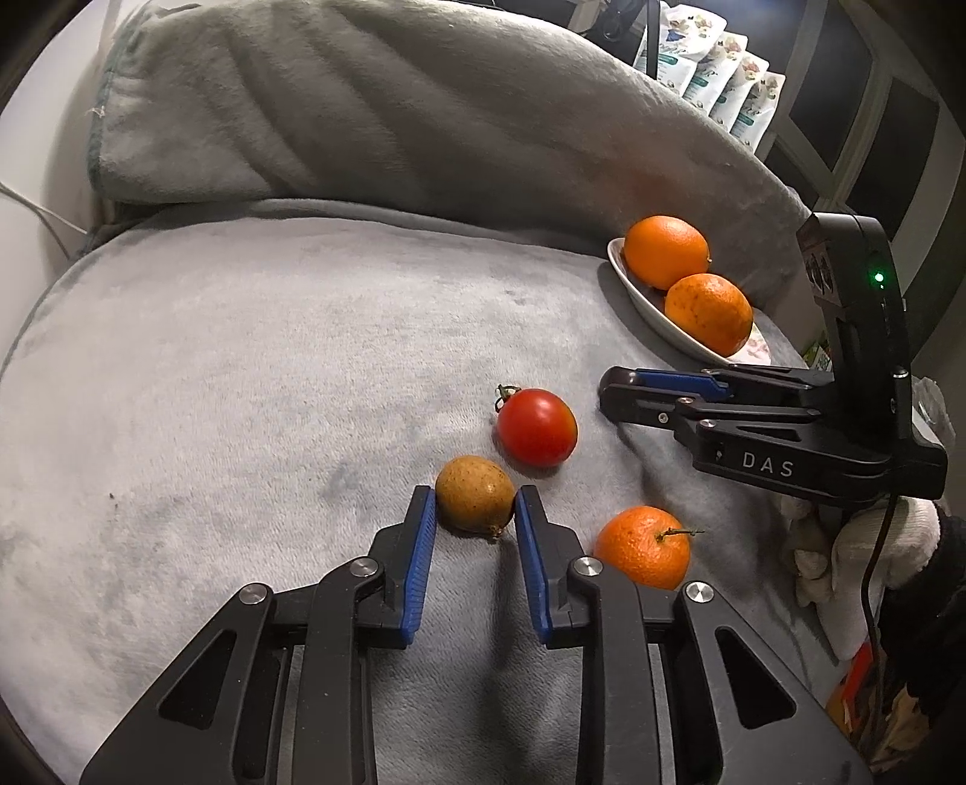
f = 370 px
nearer the camera? the red tomato or the brown speckled fruit at column 474, row 491
Answer:
The brown speckled fruit
Set the gripper width for the red tomato: how wide is it?
Answer:
3.2 cm
Please tell me the depth of the grey blanket at column 236, row 394 as seen from the camera.
Answer:
13.4 cm
